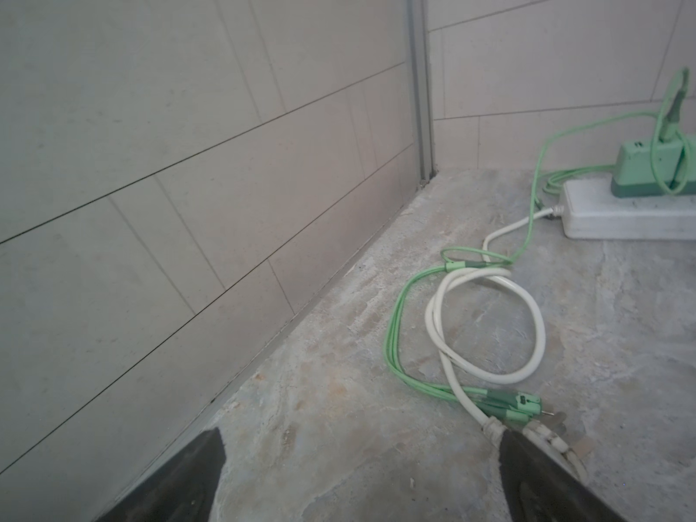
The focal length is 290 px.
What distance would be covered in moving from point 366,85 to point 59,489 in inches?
20.89

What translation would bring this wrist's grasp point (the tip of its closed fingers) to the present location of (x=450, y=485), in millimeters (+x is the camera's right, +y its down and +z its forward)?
(59, 72, 77)

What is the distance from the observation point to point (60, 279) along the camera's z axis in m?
0.223

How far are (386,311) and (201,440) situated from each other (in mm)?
225

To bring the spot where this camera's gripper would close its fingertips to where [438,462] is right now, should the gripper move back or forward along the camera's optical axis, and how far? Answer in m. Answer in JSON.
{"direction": "forward", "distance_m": 0.088}

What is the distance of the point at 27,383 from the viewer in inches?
8.50

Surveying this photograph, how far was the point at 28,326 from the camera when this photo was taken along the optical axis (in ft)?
0.701

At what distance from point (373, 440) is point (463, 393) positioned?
71 millimetres

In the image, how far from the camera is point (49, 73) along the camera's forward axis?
0.683ft

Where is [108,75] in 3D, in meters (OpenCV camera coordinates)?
(-0.175, -0.127, 0.230)

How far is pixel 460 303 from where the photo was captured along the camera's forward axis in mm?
277

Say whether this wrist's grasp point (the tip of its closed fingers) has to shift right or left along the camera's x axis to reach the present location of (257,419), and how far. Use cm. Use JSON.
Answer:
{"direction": "left", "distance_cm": 7.7}

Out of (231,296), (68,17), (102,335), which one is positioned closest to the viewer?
(68,17)

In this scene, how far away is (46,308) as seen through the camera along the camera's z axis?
21.9 cm

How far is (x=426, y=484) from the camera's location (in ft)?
0.562

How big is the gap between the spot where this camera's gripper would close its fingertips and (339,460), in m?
0.128

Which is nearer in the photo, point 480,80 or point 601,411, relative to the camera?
point 601,411

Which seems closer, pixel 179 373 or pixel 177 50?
pixel 177 50

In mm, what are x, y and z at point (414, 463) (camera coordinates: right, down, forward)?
(44, 124, 182)

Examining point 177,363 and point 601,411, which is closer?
point 601,411

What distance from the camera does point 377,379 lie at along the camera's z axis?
23.7 centimetres

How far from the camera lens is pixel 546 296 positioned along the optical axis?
258mm

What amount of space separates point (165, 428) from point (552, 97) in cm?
62.6

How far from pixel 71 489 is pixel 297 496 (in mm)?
206

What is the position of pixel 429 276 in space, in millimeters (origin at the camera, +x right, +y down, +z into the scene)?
(91, 18, 319)

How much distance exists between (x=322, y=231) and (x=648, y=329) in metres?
0.348

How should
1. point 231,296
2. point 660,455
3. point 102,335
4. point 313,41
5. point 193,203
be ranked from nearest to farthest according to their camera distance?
point 660,455 < point 102,335 < point 193,203 < point 231,296 < point 313,41
